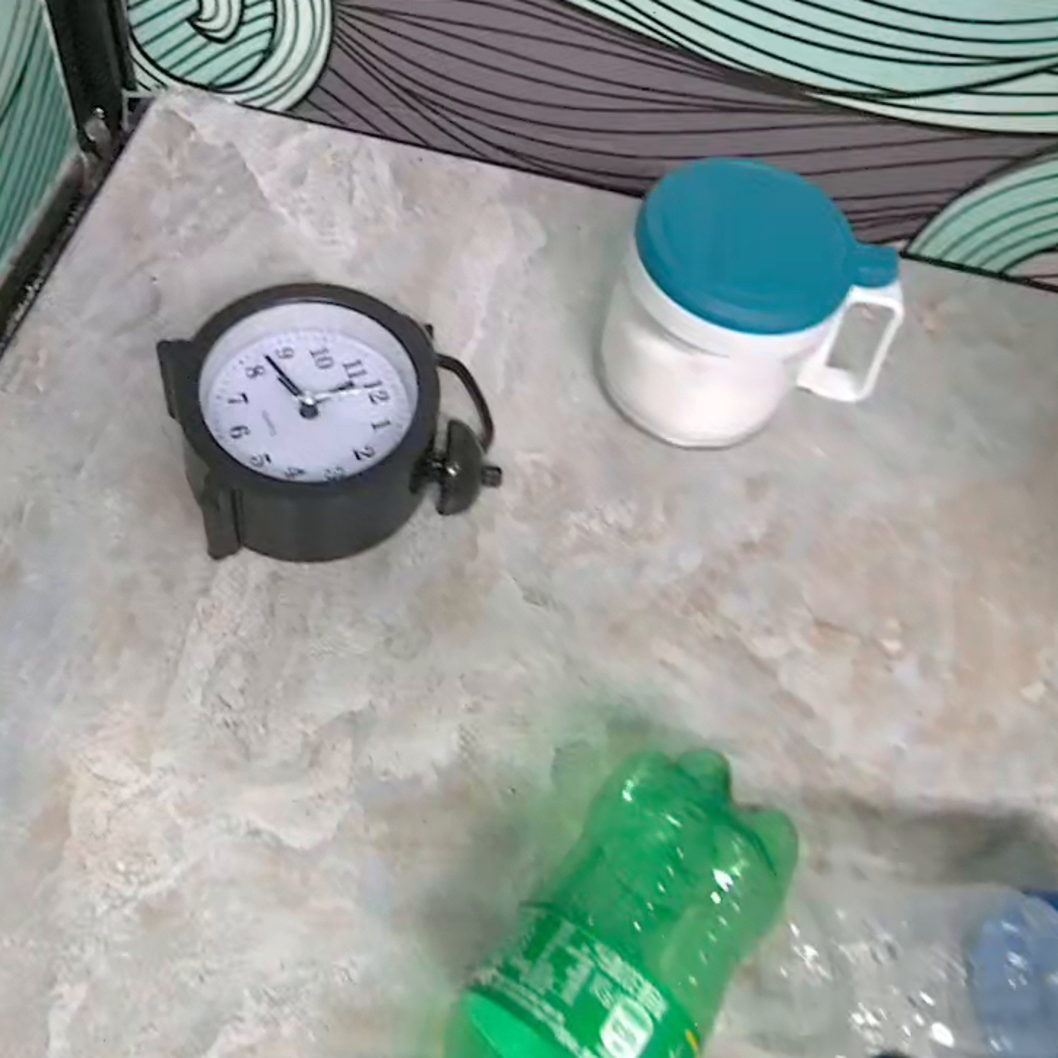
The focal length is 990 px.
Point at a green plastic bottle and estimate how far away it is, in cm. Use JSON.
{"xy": [582, 1020], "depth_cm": 25.7}
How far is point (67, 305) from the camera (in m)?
0.45
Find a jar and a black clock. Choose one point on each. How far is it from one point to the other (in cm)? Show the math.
Jar: at (747, 272), depth: about 36.8 cm
Black clock: at (301, 387), depth: about 39.0 cm
Difference across the image: about 17.3 cm
Depth difference = 39.0 - 36.8 = 2.2 cm
Straight-line distance = sqrt(difference across the image^2 + depth difference^2) = sqrt(17.3^2 + 2.2^2) = 17.4 cm
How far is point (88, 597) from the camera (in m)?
0.38
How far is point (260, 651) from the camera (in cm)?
37.2
